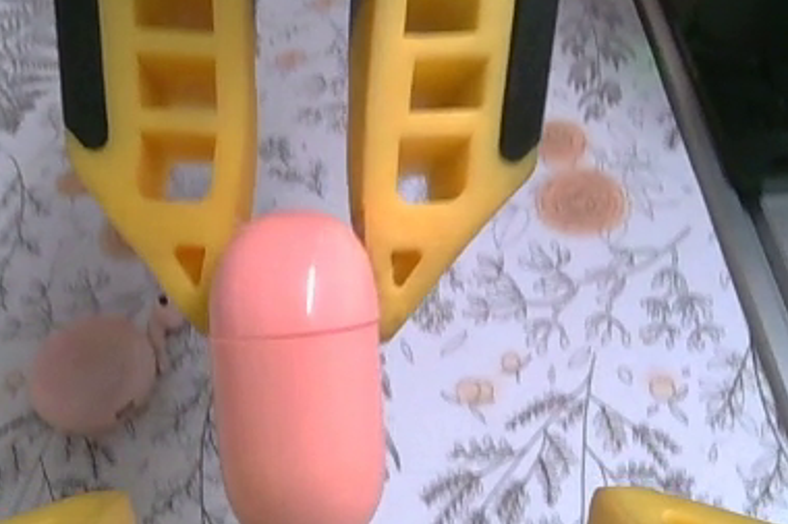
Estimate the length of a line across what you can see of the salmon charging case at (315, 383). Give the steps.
Physical size: about 2.0 cm
Edge pixels: (214, 388), (380, 380)
Size in the image = sqrt((380 - 214)^2 + (388 - 380)^2) = 166 px
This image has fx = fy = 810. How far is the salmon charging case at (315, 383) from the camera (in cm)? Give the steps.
Distance = focal length * physical size / size in the image = 810 * 2.0 / 166 = 9.8 cm
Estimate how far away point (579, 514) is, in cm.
26.5
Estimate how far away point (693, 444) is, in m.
0.276
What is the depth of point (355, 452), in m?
0.097
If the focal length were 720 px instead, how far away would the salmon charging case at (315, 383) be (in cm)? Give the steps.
Distance = focal length * physical size / size in the image = 720 * 2.0 / 166 = 8.7 cm
